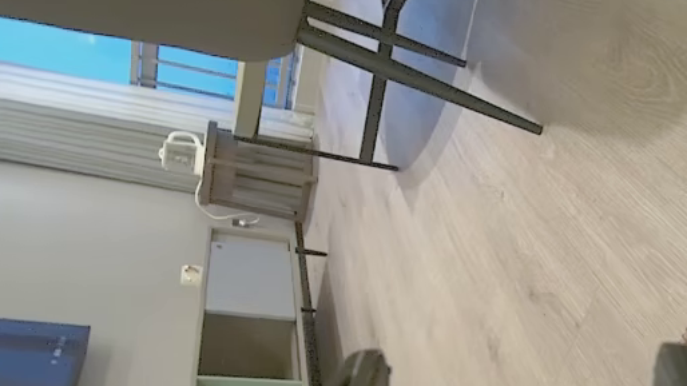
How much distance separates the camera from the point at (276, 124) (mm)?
3863 millimetres

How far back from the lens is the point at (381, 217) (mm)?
2164 millimetres

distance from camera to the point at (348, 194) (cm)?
278.6 centimetres

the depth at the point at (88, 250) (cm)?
346.2 centimetres

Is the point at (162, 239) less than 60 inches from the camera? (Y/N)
N

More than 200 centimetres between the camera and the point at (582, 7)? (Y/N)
N

